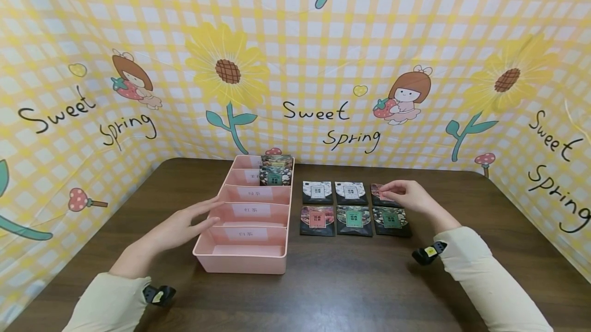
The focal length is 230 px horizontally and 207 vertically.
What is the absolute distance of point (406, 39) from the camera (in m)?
0.432

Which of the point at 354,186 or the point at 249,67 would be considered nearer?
the point at 249,67

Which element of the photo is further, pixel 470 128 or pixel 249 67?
pixel 470 128

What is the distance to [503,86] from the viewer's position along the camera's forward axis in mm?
520

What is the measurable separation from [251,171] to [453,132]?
1.814 ft

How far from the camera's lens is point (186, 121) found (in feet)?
1.898

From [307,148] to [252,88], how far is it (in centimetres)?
23.0

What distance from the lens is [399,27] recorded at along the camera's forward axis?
0.415m

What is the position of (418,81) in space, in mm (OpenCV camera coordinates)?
(251, -207, 496)

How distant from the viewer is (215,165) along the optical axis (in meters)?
0.709

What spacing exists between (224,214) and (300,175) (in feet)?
0.827

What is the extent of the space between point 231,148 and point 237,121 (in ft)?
0.339

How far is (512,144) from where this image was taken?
23.50 inches

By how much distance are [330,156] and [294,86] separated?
26.3 centimetres

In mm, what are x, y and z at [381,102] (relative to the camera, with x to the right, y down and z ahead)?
(181, -167, 535)

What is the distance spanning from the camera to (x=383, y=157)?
67.4 cm

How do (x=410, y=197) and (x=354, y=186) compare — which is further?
(x=354, y=186)

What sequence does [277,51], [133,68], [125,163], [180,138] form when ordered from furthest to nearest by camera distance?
1. [180,138]
2. [125,163]
3. [133,68]
4. [277,51]

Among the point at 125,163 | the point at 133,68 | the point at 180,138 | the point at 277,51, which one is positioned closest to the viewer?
the point at 277,51

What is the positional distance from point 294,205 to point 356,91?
33.2cm

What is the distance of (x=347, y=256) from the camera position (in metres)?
0.461

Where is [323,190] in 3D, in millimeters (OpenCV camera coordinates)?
(51, 72, 610)

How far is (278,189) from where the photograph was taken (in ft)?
1.741
